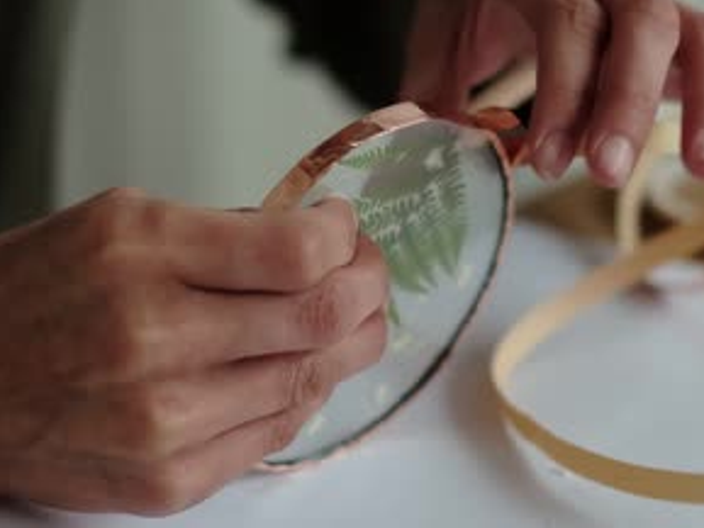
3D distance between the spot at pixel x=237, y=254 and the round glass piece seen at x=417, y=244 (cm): 7.6
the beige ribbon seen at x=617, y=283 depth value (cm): 60.8
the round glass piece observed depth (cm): 53.8
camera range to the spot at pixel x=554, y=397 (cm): 55.8
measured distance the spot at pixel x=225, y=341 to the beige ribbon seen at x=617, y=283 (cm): 16.9
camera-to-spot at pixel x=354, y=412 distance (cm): 53.8
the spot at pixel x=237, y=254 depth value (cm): 47.7
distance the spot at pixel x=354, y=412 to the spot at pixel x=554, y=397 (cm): 5.9
